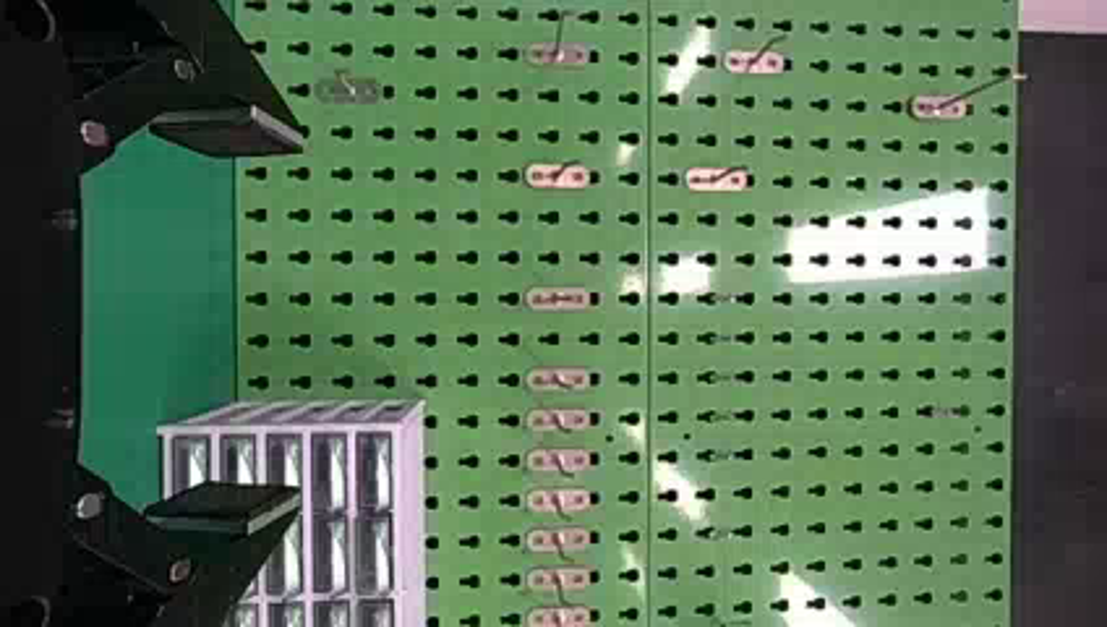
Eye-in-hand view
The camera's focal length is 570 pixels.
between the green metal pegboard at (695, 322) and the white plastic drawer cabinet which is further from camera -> The more distant is the green metal pegboard.
